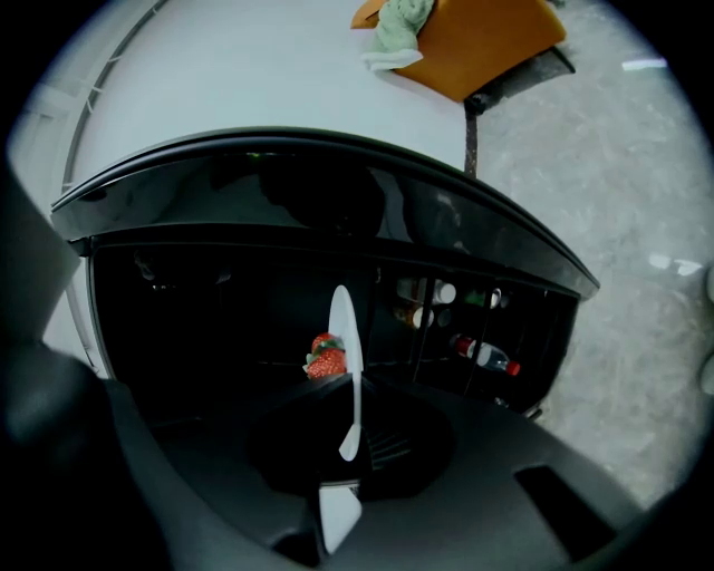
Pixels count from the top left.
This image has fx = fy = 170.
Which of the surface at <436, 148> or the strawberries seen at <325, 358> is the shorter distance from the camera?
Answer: It looks like the strawberries seen at <325, 358> is nearer.
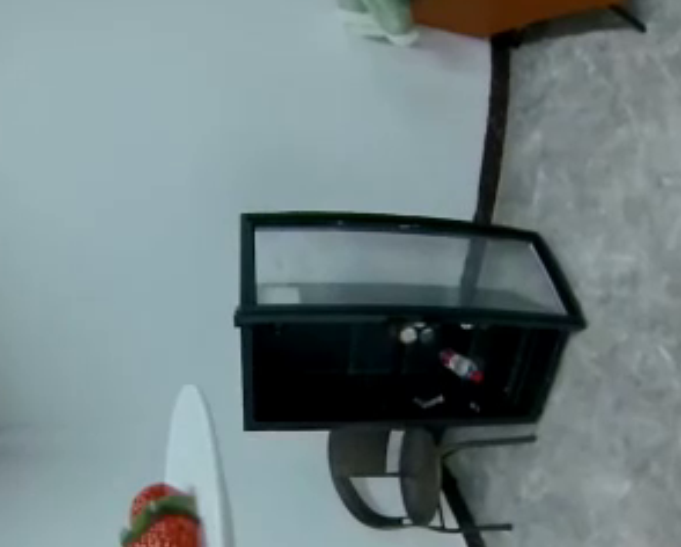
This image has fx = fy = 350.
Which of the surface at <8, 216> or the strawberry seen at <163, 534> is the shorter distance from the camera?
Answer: It looks like the strawberry seen at <163, 534> is nearer.
